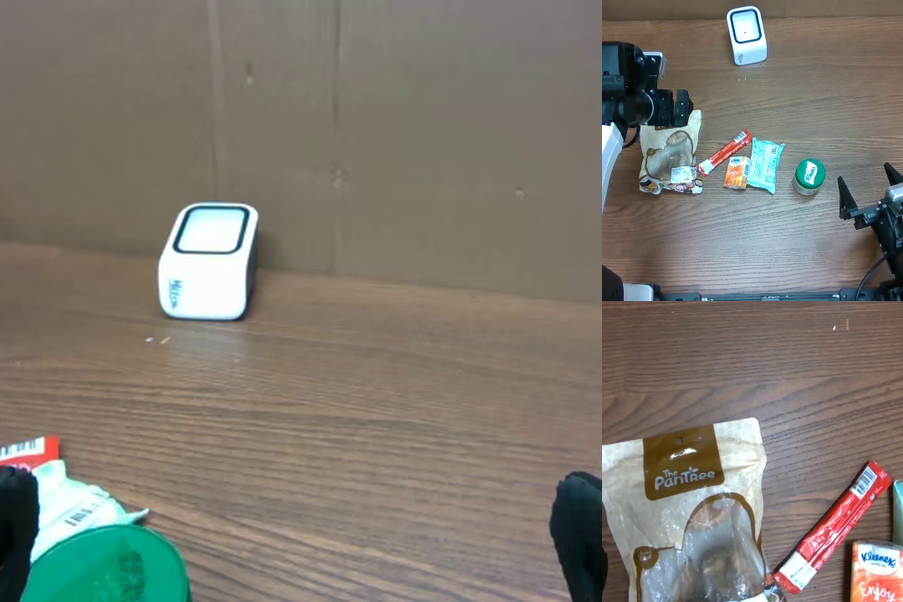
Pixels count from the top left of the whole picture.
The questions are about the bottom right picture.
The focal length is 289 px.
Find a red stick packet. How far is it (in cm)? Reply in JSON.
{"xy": [838, 522], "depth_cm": 29.1}
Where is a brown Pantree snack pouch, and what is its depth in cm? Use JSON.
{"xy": [692, 518], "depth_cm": 25.5}
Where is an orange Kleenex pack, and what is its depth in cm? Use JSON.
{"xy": [882, 581], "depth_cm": 26.5}
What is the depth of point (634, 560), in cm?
26.0
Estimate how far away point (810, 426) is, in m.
0.30
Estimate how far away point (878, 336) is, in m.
0.33
